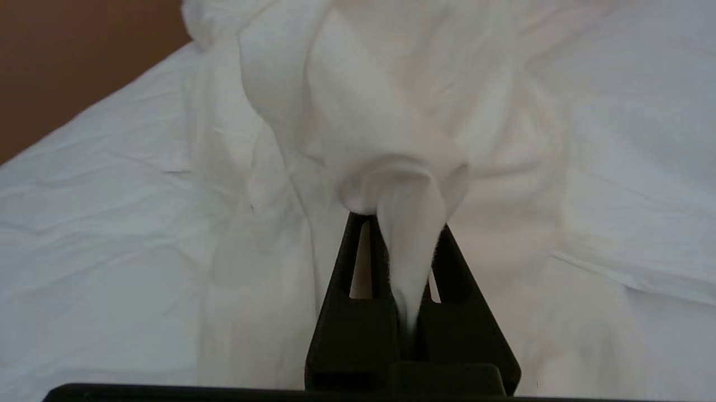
| camera range to the spot at <686, 332> | 27 centimeters |
| viewer distance to the spot at <29, 59> | 118 centimeters |
| which nearer the spot at <680, 148> or the spot at <542, 377> | the spot at <542, 377> |
| the spot at <691, 363> distance to camera | 26 centimeters |
| depth reading for the spot at <622, 139> | 34 centimeters |
